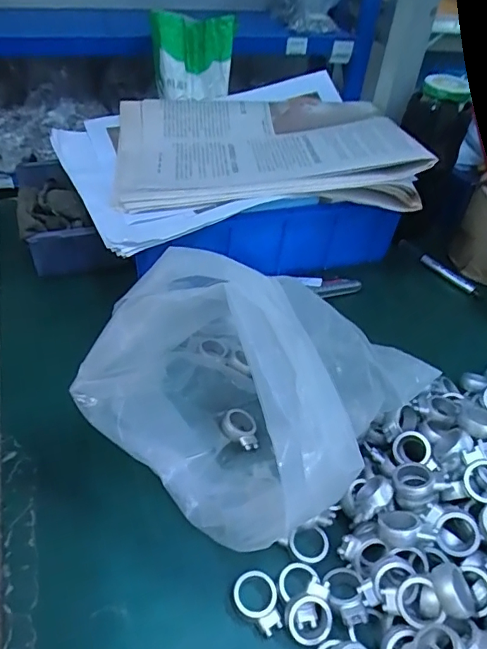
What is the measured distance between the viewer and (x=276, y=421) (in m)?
0.243

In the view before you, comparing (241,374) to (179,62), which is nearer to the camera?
(241,374)

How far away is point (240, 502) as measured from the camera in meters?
0.308

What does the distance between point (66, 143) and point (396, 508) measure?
459mm

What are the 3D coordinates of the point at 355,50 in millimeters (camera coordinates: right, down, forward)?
(356, -874, 1566)

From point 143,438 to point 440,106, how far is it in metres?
0.412

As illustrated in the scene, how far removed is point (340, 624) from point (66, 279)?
1.262 ft

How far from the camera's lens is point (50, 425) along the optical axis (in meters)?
0.368

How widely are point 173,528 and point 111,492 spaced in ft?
0.160

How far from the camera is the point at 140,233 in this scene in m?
0.387

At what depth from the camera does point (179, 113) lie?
49.7 centimetres

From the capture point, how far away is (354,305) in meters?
0.498

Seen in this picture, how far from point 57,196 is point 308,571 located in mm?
387

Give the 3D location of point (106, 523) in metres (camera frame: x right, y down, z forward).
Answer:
(-0.088, 0.127, 0.315)

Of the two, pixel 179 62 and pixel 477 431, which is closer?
pixel 477 431

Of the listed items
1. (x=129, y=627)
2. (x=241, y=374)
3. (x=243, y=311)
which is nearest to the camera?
(x=243, y=311)

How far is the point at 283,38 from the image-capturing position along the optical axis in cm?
152.1

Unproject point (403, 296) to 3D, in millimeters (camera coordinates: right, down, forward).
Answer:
(166, -29, 509)

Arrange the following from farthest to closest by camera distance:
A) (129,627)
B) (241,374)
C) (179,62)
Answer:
(179,62), (241,374), (129,627)

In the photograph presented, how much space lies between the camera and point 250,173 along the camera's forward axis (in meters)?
0.426

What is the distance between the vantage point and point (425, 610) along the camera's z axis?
27.1cm

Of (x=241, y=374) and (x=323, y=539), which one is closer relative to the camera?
(x=323, y=539)

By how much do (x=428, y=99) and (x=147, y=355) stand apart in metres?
0.386
